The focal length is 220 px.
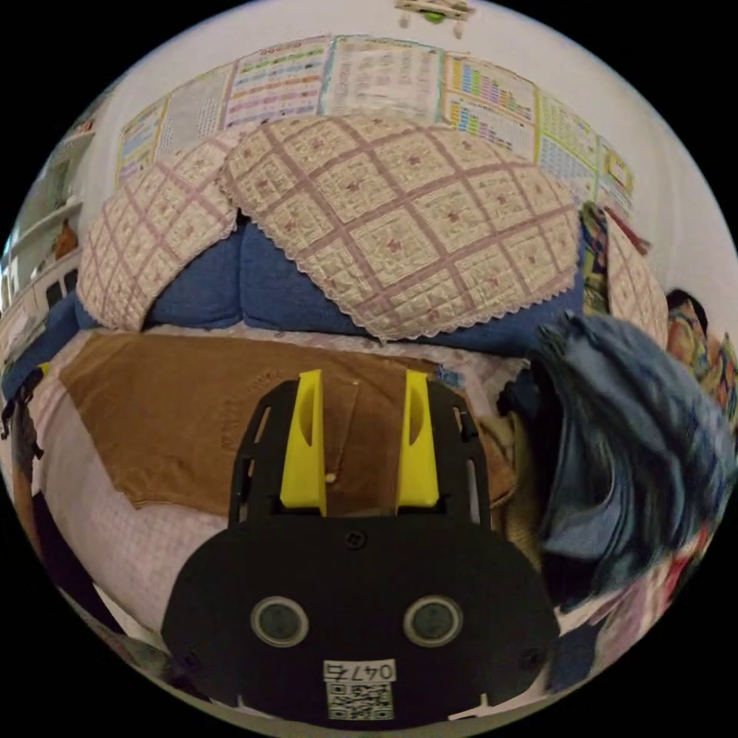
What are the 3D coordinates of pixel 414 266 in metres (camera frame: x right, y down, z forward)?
(0.092, -0.207, 0.384)

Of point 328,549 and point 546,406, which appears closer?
point 328,549

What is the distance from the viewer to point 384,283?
1.297 ft

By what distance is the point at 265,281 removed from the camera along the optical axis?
1.394ft

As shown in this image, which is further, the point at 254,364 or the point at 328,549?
the point at 254,364

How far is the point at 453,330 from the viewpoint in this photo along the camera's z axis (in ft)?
1.42

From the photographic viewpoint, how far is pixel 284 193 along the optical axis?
1.155 ft

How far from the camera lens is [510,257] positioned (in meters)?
0.38

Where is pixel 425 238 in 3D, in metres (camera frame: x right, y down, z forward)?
(0.114, -0.265, 0.370)

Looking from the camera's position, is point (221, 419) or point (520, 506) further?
point (221, 419)

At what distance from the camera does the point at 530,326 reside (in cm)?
42.4

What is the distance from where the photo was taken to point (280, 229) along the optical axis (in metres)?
0.37

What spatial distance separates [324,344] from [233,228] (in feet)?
1.28

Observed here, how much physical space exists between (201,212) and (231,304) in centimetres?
26.6

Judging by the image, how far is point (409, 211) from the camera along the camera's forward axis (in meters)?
0.36

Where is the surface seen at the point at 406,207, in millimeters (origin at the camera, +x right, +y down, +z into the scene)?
(78, -331, 354)

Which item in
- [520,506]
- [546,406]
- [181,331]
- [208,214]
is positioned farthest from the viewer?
[181,331]

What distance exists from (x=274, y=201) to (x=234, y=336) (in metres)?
0.33

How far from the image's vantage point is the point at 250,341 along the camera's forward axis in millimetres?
442

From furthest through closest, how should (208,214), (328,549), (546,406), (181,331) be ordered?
1. (181,331)
2. (208,214)
3. (546,406)
4. (328,549)

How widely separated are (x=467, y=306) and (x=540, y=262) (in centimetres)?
24.9

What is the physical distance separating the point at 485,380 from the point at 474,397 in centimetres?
9.3
